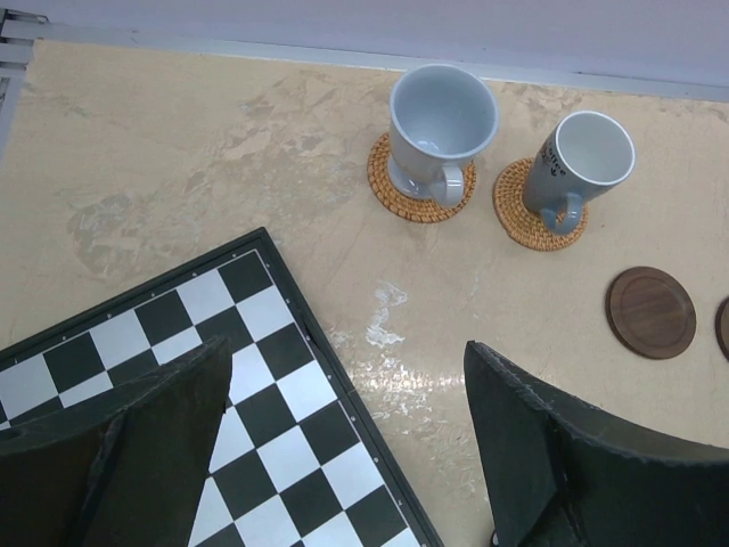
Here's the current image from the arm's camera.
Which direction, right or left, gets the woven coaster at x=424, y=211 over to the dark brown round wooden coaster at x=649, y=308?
right
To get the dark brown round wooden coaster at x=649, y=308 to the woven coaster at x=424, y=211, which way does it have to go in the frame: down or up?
up
